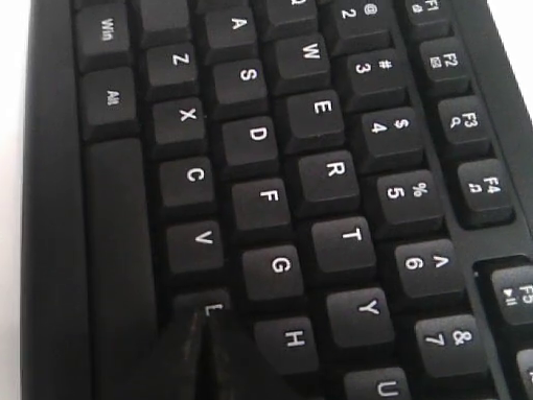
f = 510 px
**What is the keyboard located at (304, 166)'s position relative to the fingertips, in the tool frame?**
right: 2.8 cm / up: 4.1 cm / forward: 3.5 cm

